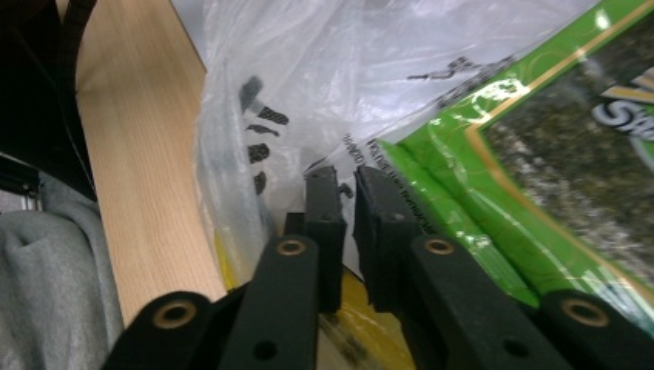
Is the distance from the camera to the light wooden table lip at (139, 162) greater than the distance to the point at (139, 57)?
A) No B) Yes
A) No
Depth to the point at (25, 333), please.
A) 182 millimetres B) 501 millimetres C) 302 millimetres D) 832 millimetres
A) 182 millimetres
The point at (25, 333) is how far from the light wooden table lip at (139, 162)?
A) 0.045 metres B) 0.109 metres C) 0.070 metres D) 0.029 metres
B) 0.109 metres
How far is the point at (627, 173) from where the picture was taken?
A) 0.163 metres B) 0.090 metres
B) 0.090 metres
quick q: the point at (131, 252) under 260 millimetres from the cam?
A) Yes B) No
A) Yes
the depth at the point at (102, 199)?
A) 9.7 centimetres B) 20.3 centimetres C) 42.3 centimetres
B) 20.3 centimetres
